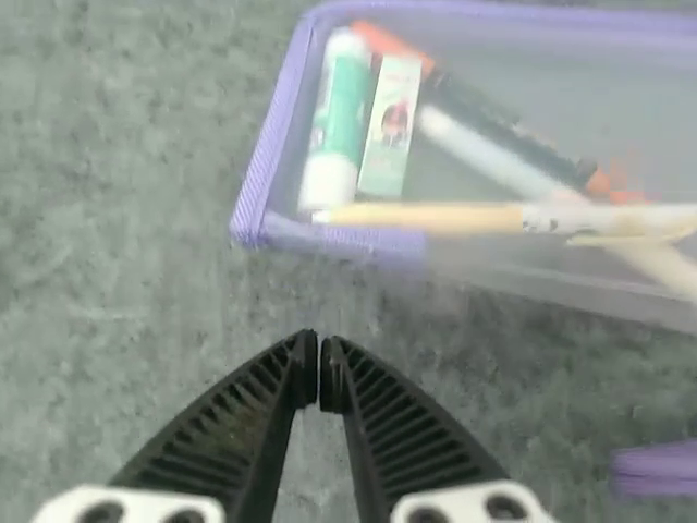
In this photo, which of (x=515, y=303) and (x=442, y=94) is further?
(x=442, y=94)

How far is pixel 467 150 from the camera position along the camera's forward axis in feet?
0.68

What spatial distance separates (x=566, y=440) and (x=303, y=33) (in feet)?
0.66

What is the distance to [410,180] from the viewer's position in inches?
7.97

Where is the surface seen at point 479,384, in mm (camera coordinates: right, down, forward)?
(42, 43, 172)

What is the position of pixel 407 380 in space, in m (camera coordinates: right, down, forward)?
(0.011, 0.027, 0.112)

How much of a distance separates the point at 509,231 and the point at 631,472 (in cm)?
9.0

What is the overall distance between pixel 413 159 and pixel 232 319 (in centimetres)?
9.8

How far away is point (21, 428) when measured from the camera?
0.17m

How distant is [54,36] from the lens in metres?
0.23

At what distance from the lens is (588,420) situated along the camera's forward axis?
0.17 m

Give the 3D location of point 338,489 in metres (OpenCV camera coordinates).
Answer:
(-0.007, 0.073, 0.159)

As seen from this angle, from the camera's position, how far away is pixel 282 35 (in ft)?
0.76

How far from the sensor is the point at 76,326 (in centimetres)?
17.9

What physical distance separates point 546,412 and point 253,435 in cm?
11.5

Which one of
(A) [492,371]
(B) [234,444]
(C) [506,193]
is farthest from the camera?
(C) [506,193]

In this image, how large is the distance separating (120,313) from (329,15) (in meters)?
0.16

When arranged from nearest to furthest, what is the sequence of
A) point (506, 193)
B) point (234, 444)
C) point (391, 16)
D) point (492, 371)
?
point (234, 444)
point (492, 371)
point (506, 193)
point (391, 16)

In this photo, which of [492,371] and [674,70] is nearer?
[492,371]

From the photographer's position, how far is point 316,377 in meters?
0.12

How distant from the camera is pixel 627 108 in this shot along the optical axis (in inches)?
8.54

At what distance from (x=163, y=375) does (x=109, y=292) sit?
3.9cm

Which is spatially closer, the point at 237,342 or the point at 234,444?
the point at 234,444
